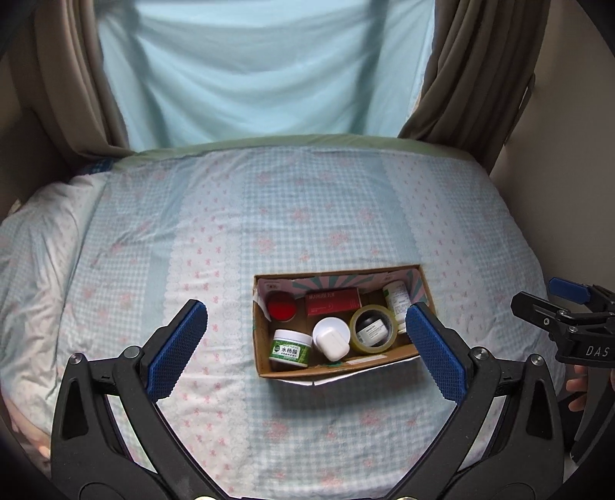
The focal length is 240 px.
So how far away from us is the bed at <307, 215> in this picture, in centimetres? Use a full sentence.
The range from the camera to the bed at <307, 215> is 58.9 cm.

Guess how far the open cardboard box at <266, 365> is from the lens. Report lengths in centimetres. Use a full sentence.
The open cardboard box at <266, 365> sits 34.5 cm from the camera.

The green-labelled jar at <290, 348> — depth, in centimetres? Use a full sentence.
The camera is separated from the green-labelled jar at <290, 348> by 35.7 cm.

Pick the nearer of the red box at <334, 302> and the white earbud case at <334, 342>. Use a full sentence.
In the depth comparison of the red box at <334, 302> and the white earbud case at <334, 342>, the closer one is the white earbud case.

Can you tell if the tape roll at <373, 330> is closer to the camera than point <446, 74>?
Yes.

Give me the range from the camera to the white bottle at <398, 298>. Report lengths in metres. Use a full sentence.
The estimated depth of the white bottle at <398, 298> from the camera is 0.438 m.

